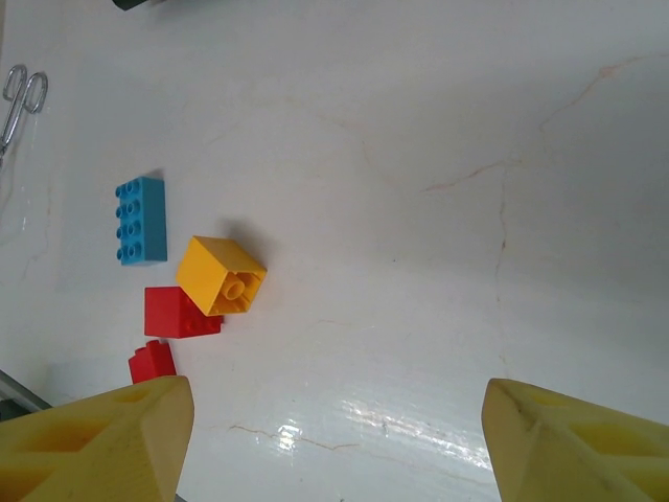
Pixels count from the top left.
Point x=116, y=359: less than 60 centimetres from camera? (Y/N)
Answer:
Y
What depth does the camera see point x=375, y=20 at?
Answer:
21.6 centimetres from the camera.
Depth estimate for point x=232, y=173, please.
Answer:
About 27.2 centimetres from the camera.
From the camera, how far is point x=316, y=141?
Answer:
Estimated at 23.4 centimetres.
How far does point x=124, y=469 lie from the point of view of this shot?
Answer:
6.6 centimetres from the camera.
